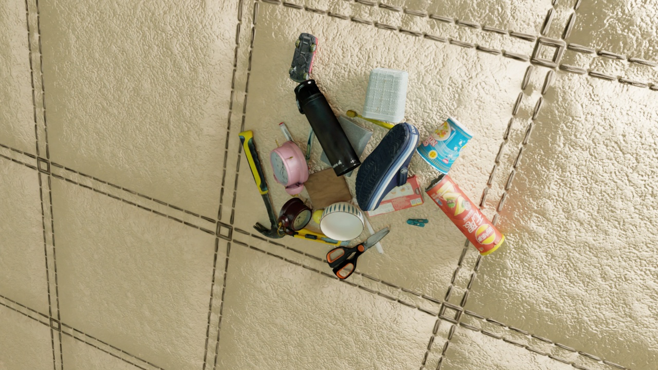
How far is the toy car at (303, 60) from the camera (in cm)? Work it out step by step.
Opposite edges: (308, 33), (297, 82)
Actual span across the view ≈ 12.3 cm
Span in the image = √((308 - 297)² + (82 - 33)²) = 50 px
Focal length ≈ 470 px
Distance from the camera = focal length · actual span / span in the image = 470 · 12.3 / 50 = 115.6 cm
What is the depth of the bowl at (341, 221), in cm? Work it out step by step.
Opposite edges: (320, 221), (364, 221)
Actual span across the view ≈ 11.8 cm
Span in the image = 364 - 320 = 44 px
Distance from the camera = focal length · actual span / span in the image = 470 · 11.8 / 44 = 126.0 cm
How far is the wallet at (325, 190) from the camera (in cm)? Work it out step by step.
Opposite edges: (308, 195), (346, 182)
Actual span across the view ≈ 10.7 cm
Span in the image = √((346 - 308)² + (195 - 182)²) = 40 px
Distance from the camera = focal length · actual span / span in the image = 470 · 10.7 / 40 = 125.7 cm
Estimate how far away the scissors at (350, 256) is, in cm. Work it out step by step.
Opposite edges: (329, 267), (388, 227)
Actual span across the view ≈ 19.4 cm
Span in the image = √((388 - 329)² + (267 - 227)²) = 71 px
Distance from the camera = focal length · actual span / span in the image = 470 · 19.4 / 71 = 128.4 cm
